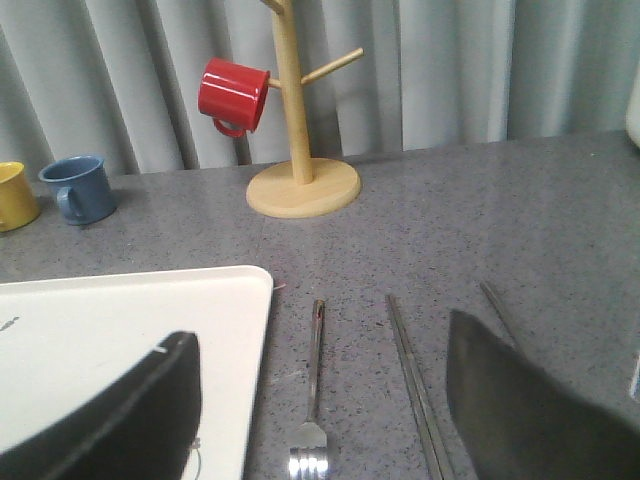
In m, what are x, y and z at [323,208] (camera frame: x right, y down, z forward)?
(0.008, -0.024, 0.586)

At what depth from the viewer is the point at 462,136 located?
0.721 meters

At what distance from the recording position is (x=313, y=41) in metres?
0.661

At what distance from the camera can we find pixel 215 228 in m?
0.581

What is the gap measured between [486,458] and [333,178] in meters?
0.550

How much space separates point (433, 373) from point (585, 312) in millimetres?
142

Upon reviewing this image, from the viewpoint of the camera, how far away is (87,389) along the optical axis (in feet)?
1.261

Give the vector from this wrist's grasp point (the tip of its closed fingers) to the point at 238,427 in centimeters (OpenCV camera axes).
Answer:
(-5.7, 10.6, 22.7)

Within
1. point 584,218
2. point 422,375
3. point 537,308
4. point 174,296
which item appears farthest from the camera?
point 584,218

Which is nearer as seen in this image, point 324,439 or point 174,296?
point 324,439

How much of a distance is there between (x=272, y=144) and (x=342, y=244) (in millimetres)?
266

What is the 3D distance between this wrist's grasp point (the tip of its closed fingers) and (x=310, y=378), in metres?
0.268

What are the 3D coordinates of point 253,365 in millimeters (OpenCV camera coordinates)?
(-50, 108, 390)

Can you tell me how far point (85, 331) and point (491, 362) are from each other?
0.429 meters

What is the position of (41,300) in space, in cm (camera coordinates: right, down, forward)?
(-27.1, 7.1, 48.8)

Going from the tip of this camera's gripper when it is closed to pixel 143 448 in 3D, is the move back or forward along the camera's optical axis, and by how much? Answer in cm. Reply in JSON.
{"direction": "back", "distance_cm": 3.3}

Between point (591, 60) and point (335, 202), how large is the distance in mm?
400

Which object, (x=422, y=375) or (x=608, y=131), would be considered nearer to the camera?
(x=422, y=375)

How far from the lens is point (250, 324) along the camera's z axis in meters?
0.430

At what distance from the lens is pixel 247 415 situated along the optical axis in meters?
0.337

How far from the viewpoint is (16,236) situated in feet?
2.013

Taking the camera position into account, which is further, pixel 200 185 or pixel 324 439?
pixel 200 185

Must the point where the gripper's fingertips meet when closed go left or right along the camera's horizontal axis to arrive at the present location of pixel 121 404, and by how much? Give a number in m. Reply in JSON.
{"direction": "left", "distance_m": 0.035}

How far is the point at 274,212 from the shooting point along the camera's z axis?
0.589 m

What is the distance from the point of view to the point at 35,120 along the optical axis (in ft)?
2.406

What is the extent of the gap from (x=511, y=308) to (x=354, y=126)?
37.6 centimetres

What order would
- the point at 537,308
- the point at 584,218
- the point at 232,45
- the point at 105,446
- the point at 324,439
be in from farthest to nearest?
the point at 232,45 → the point at 584,218 → the point at 537,308 → the point at 324,439 → the point at 105,446
